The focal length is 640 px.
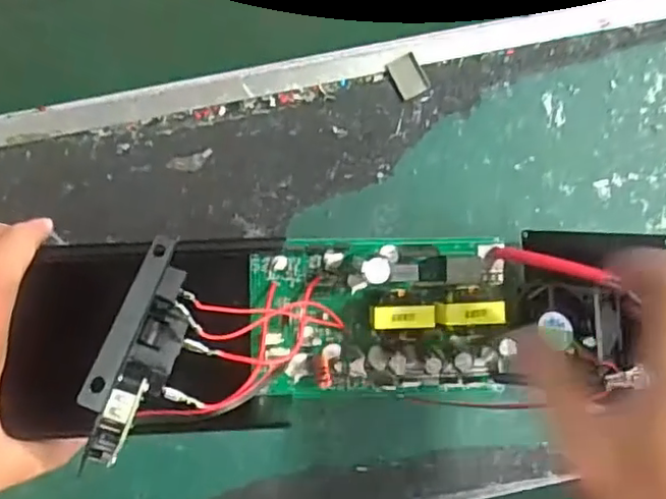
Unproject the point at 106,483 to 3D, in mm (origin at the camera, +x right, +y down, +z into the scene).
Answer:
(-140, 144, 398)

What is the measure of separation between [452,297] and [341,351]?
7.5 cm

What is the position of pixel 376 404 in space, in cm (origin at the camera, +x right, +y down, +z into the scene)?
(2.7, 9.6, 39.8)

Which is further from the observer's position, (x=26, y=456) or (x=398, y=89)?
(x=398, y=89)

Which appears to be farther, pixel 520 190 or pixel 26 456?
pixel 520 190

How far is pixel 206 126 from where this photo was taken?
38.5 centimetres

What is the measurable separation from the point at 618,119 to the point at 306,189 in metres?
0.197

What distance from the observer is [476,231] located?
1.300 ft

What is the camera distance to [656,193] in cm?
40.2

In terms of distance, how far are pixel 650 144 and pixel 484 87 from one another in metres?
0.110

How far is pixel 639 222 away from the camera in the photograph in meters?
0.403

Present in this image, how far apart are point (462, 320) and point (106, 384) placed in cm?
19.5

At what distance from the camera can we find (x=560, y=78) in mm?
392

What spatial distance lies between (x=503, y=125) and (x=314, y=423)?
217mm

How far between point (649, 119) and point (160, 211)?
0.304 meters

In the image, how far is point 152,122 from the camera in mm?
384

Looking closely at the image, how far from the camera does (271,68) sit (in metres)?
0.386

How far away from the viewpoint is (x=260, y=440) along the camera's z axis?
401 millimetres

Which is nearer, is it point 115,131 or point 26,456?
point 26,456

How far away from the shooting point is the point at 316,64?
15.21 inches

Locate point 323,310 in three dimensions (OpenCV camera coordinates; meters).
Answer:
(-0.006, 0.036, 0.381)
